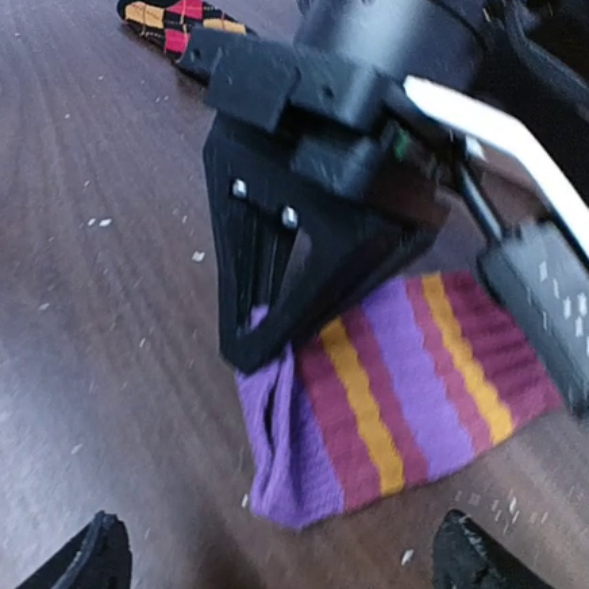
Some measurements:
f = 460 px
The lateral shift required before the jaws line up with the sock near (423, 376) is 5.8 cm to the right.
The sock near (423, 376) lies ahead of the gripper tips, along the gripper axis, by 8.5 cm.
